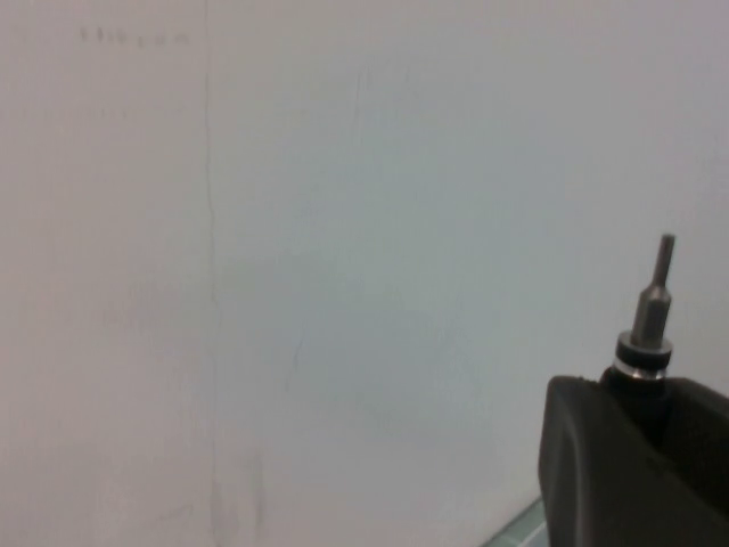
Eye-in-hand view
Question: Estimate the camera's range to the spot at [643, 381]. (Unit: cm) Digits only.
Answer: 11.4

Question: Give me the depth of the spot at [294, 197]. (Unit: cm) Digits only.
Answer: 24.5

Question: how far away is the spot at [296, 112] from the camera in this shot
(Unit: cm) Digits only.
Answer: 23.6

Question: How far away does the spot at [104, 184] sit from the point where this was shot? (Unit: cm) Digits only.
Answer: 20.8

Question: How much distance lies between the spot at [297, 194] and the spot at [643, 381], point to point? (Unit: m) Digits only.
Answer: 0.156

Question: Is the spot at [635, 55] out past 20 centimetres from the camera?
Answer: Yes.

